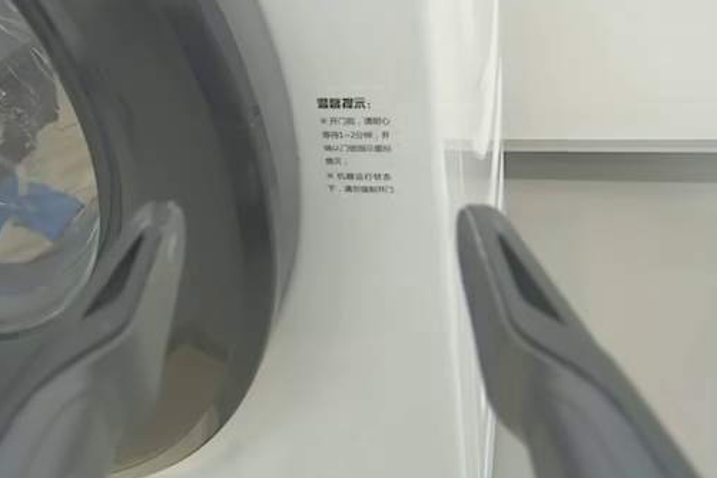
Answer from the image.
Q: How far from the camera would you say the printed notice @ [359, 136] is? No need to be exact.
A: About 11in from the camera.
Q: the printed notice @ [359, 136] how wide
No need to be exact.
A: It measures about 1in.
